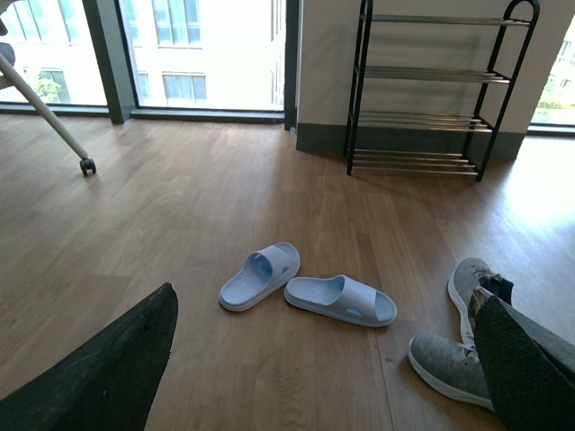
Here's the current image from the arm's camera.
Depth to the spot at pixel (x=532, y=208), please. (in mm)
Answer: Estimated at 1105 millimeters.
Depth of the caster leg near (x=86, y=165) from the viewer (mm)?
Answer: The camera is 1290 millimeters from the caster leg near (x=86, y=165).
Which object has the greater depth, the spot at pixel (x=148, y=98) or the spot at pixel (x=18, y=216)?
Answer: That's the spot at pixel (x=148, y=98).
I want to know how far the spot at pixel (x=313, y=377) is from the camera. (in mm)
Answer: Close to 609 millimeters.
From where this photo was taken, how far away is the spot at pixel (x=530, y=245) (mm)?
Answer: Looks like 939 millimeters.
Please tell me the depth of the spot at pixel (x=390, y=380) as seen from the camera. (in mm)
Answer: Depth: 609 millimeters.
